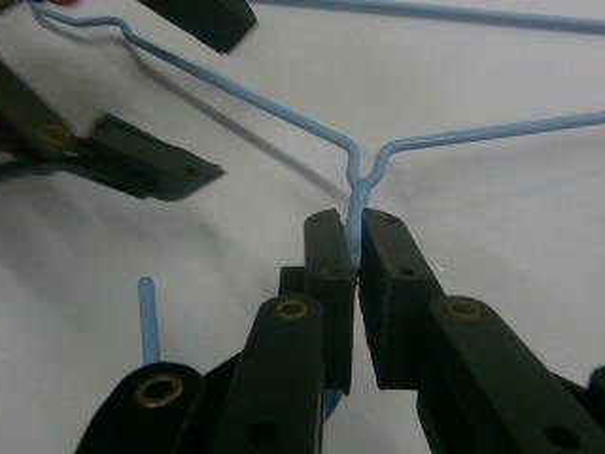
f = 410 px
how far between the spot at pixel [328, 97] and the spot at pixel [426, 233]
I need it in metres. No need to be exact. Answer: 0.07 metres
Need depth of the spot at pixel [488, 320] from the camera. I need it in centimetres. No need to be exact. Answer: 7 centimetres
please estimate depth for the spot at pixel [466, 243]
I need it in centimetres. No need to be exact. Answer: 15 centimetres
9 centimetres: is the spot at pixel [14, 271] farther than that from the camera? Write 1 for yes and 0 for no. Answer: 1
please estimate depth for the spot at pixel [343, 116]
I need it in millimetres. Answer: 177 millimetres
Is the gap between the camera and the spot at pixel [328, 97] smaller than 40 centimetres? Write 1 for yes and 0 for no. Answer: 1
